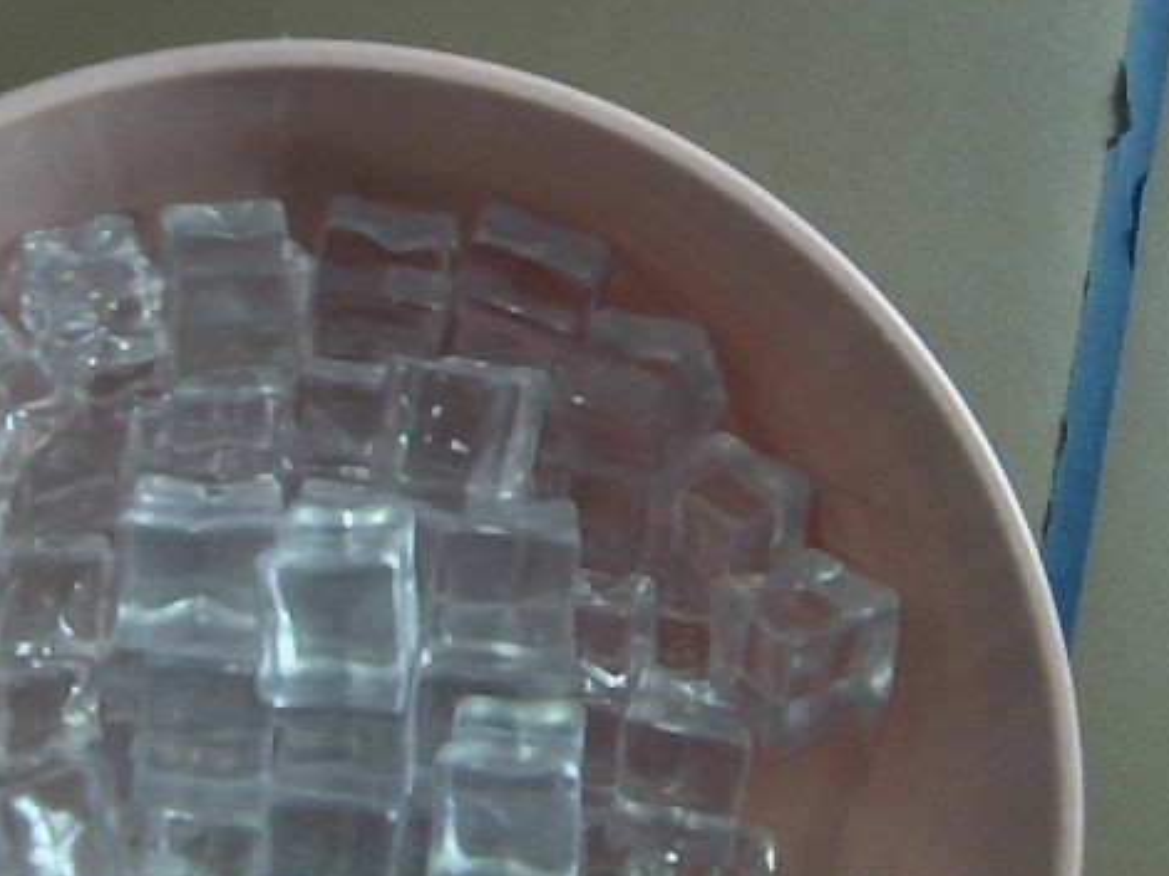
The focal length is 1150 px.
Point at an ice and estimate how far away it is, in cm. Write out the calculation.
Pixel: (805, 631)
Edge pixels: (804, 549), (804, 745)
Size in pixels = 745 - 549 = 196 px
True size ≈ 3.1 cm
Depth = focal length × true size / size in pixels = 1150 × 3.1 / 196 = 18.2 cm
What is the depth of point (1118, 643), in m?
0.254
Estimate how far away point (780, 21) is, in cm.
24.6
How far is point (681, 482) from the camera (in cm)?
19.6
